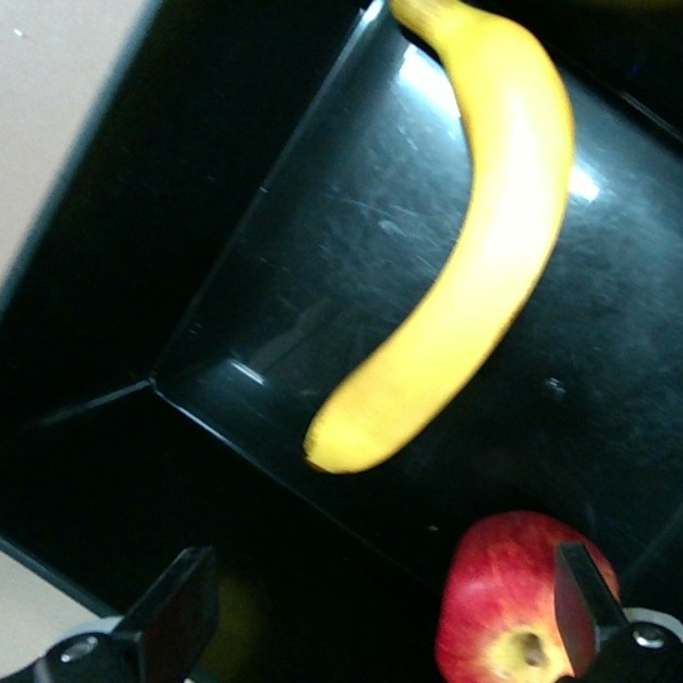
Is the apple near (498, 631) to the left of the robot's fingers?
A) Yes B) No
B
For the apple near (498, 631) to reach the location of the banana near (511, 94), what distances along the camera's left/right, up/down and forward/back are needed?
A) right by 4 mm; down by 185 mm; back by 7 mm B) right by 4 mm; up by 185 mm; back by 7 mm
B
